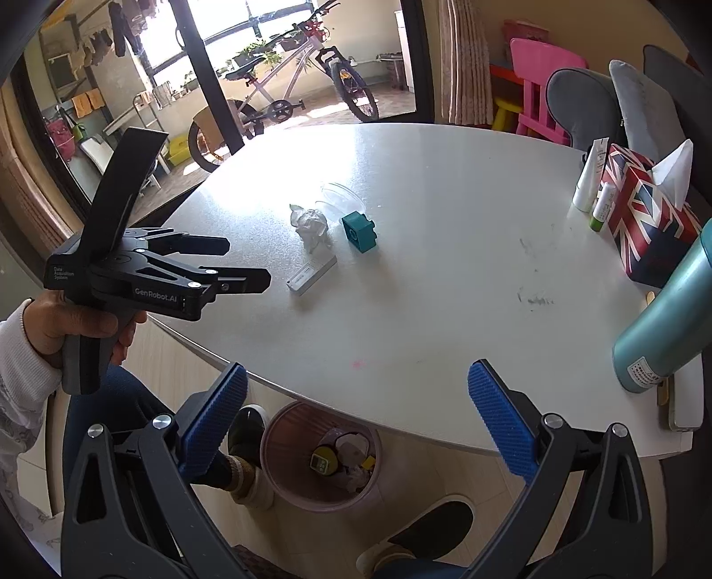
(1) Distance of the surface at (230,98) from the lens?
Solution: approx. 121.6 cm
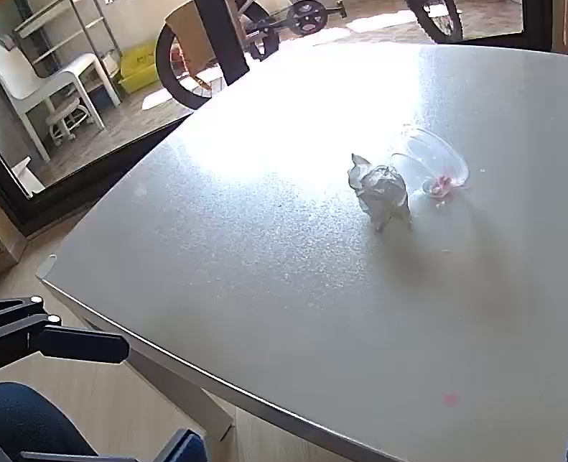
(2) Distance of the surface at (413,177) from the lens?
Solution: approx. 35.6 cm
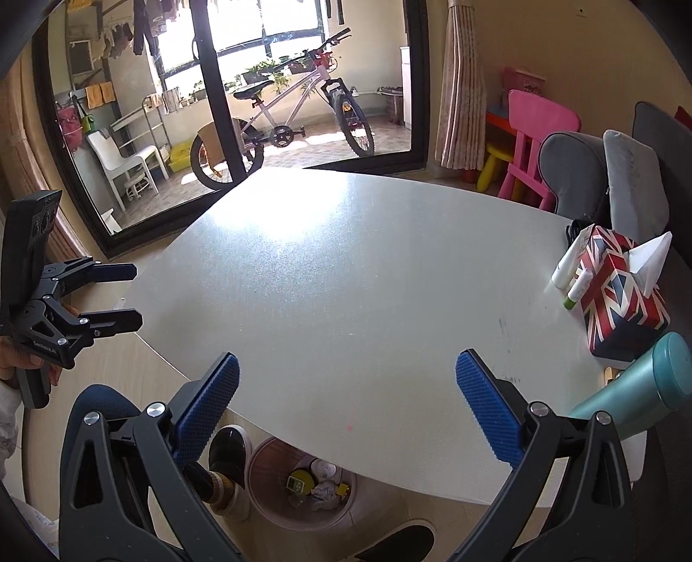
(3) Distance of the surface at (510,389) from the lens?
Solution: approx. 7.8 cm
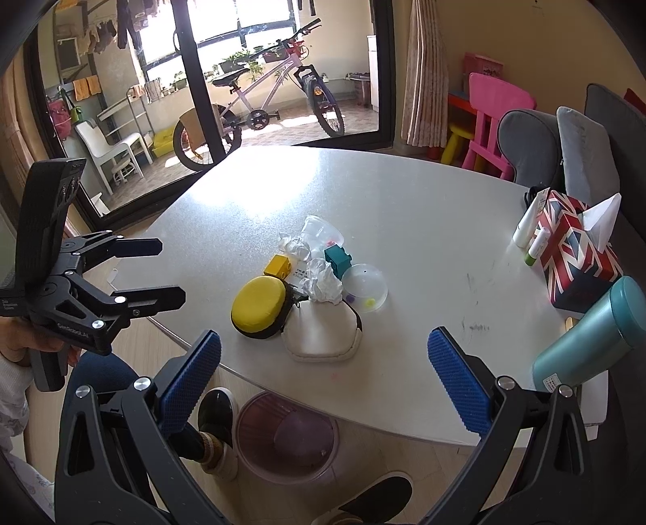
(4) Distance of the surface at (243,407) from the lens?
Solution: approx. 42.3 cm
